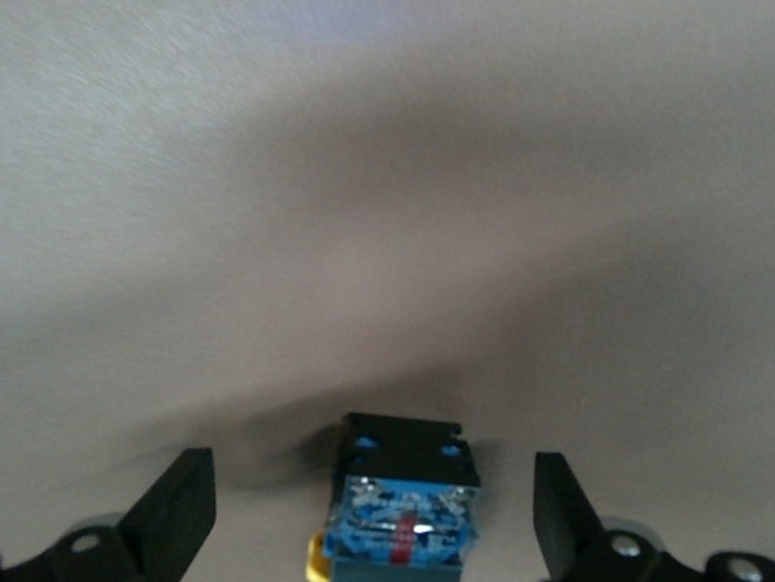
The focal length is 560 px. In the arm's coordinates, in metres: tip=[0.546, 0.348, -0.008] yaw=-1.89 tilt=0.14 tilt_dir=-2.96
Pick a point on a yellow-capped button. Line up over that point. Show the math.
Yellow-capped button: at (398, 513)
Where the gripper would land: (379, 466)
Gap right in the picture ~ 0.005 m
Gap up in the picture ~ 0.008 m, ignoring height (the point only appears below the landing spot because of the viewpoint)
Picture right, in the arm's axes = (cos(yaw), sin(yaw)) = (cos(-1.89), sin(-1.89)) = (-0.314, -0.949)
Picture up, in the arm's axes = (-sin(yaw), cos(yaw)) = (0.949, -0.314)
Move = gap right * picture right + gap up * picture up = 0.005 * (-0.314, -0.949) + 0.008 * (0.949, -0.314) = (0.006, -0.007) m
Goal = tip + move = (0.546, 0.348) + (0.006, -0.007) = (0.552, 0.341) m
Distance to move = sqrt(0.006**2 + (-0.007)**2) = 0.009 m
Already lined up (within 0.02 m)? 0.009 < 0.02, so yes
